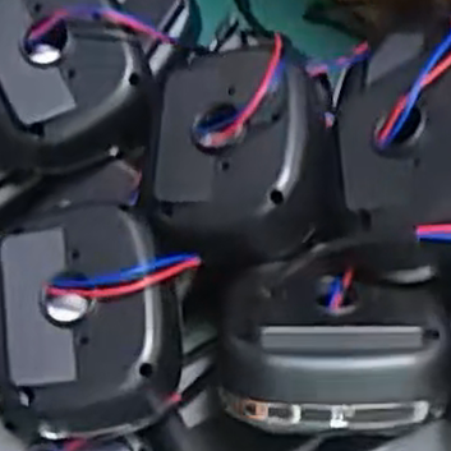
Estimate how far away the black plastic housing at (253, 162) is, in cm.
51.5
